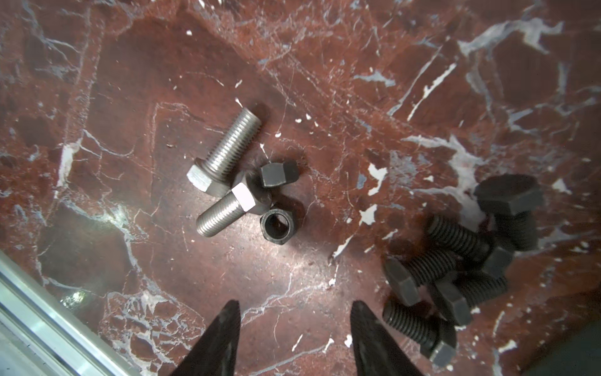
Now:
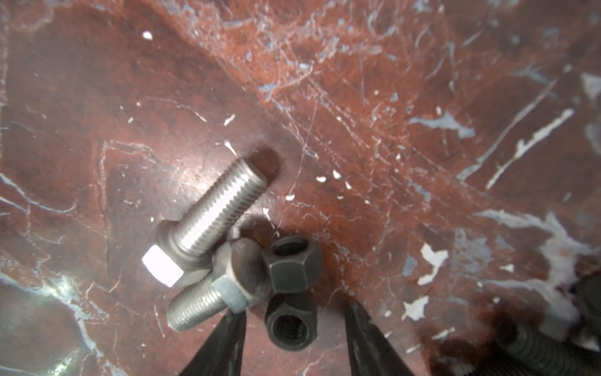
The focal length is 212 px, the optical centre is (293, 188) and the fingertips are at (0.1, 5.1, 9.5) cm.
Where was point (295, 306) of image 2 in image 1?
[281, 208]
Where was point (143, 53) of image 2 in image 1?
[185, 44]
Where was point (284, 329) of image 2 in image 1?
[274, 228]
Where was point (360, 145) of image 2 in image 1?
[323, 95]
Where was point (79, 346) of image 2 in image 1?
[125, 263]
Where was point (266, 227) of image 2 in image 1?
[263, 158]
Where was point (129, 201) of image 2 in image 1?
[170, 144]
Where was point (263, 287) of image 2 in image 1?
[264, 199]
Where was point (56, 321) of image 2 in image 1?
[110, 243]
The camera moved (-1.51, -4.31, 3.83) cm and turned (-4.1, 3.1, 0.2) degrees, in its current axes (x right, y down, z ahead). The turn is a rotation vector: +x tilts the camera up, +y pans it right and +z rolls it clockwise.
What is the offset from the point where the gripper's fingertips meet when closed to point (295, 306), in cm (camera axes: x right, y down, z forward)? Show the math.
Match in image 1: (281, 208)
Lens distortion: small
With the camera's turn undone = (281, 208) rotated by (4.1, -3.1, -0.2) degrees = (270, 193)
Disparity in y = 193 - 306 = -113 px
Pixels from centre = 193 - 188 = 5 px
Depth = (focal length * move down - pixels from centre * move ahead) / disparity = (212 * (-4.31) - 5 * 3.83) / (-113) = (-913.72 - 19.15) / (-113) = -932.87 / (-113) = 8.3 cm
Right of the camera ~ 0.1 cm
Down from the camera ~ 4.3 cm
From the fingertips = (right, down, depth) - fingertips = (0.1, 4.3, 8.3) - (0.1, 5.1, 9.5) = (0.0, -0.8, -1.2) cm
Would closing now pinch that exact spot? maybe
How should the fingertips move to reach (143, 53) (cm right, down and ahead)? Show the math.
Match in image 1: (185, 44)
Lens distortion: small, but non-square pixels can throw off triangulation
Depth by eye ~ 8.3 cm
Right of the camera ~ -5.9 cm
Down from the camera ~ -4.9 cm
From the fingertips = (right, down, depth) - fingertips = (-5.9, -4.9, 8.3) - (0.1, 5.1, 9.5) = (-6.0, -10.0, -1.2) cm
Would closing now pinch that exact spot? no
